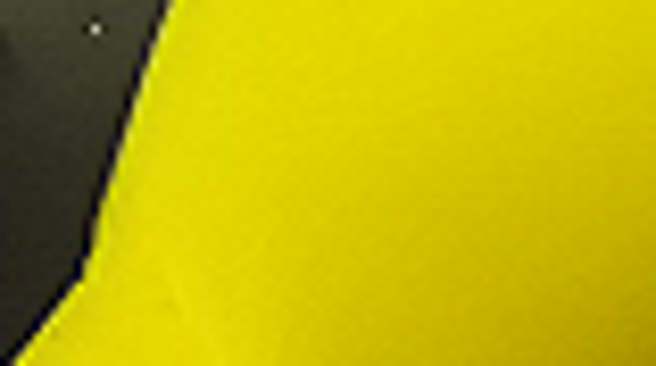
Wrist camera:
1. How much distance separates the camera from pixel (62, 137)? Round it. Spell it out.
twenty-four centimetres
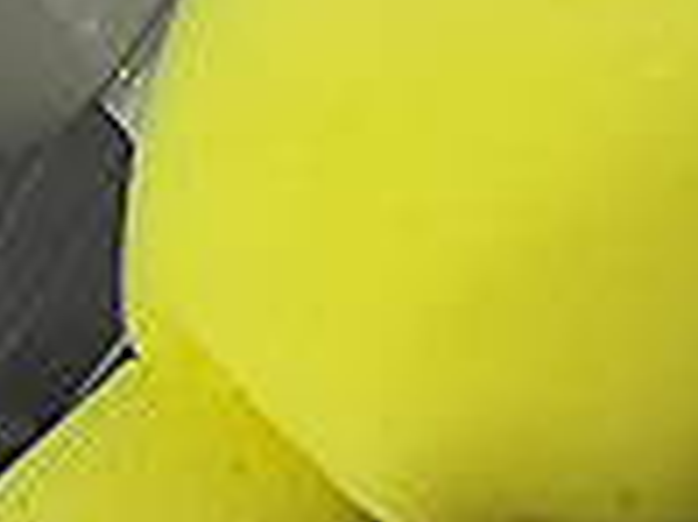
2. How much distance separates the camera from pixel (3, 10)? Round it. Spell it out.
twenty-one centimetres
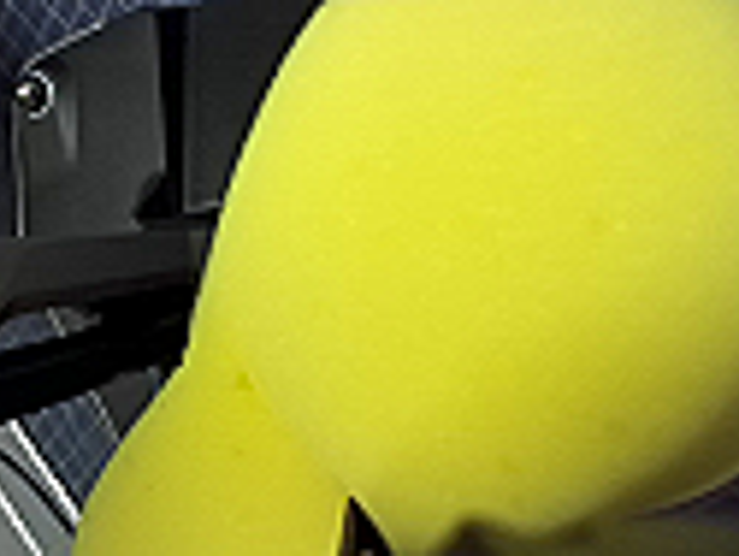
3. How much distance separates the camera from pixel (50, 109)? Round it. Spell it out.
fifty-seven centimetres
